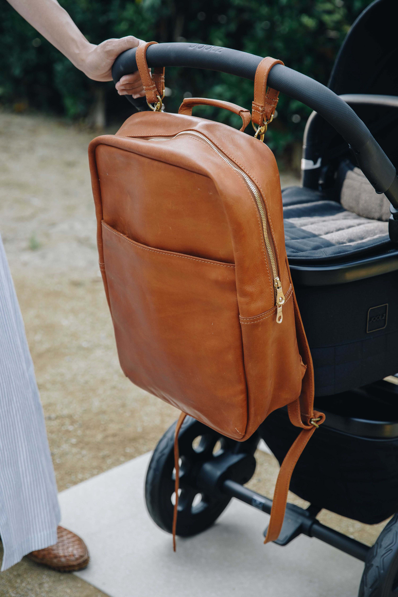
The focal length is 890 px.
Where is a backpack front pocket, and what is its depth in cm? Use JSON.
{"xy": [179, 329], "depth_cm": 136.8}
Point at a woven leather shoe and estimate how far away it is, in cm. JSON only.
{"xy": [63, 553], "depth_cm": 180.6}
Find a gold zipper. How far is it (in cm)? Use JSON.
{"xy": [259, 206], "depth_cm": 125.2}
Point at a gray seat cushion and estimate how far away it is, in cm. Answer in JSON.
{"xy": [335, 219], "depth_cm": 166.5}
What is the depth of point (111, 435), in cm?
238.6
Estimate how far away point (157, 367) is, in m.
1.452
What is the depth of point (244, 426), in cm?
134.4
